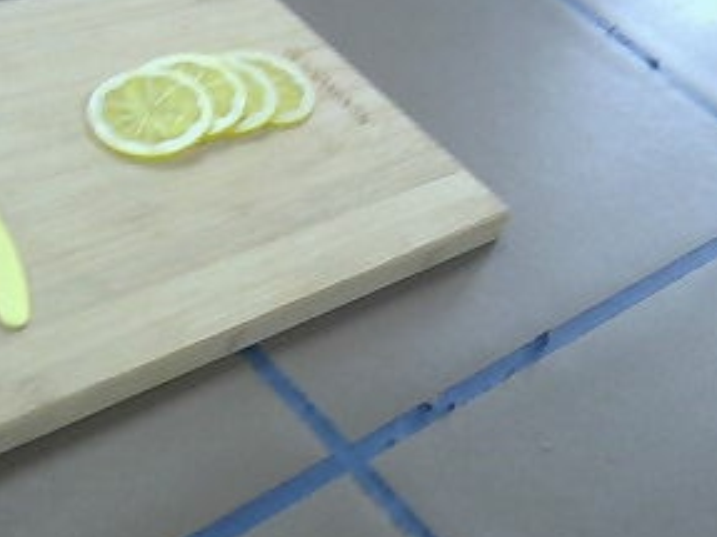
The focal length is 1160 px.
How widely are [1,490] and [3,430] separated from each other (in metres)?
0.021

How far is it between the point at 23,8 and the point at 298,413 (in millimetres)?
248

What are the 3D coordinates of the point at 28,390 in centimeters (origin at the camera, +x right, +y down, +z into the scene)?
(-11.6, 4.3, 40.8)

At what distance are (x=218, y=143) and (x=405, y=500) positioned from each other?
187 mm

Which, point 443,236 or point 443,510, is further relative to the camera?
point 443,236

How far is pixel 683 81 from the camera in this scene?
0.724 m

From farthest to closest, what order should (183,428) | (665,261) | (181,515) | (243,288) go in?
(665,261) > (243,288) > (183,428) > (181,515)

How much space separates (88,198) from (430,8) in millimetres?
302

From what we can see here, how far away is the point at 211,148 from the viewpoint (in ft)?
1.711

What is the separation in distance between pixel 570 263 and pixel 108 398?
246mm

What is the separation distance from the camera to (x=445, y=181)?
553 millimetres

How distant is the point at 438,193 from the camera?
544mm

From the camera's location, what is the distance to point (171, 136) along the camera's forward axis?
51.8 cm

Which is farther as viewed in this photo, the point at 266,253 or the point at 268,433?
the point at 266,253

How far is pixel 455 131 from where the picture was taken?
24.49 inches

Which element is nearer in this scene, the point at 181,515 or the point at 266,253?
the point at 181,515

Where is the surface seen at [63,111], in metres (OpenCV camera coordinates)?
(-0.129, -0.069, 0.513)

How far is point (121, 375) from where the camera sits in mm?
427

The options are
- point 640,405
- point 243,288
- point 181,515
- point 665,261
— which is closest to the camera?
point 181,515

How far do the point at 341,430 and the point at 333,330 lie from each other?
5.3cm

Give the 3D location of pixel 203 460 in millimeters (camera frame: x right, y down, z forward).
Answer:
(-58, 72, 429)

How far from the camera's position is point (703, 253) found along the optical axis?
0.603 m

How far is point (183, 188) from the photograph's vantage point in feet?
1.634
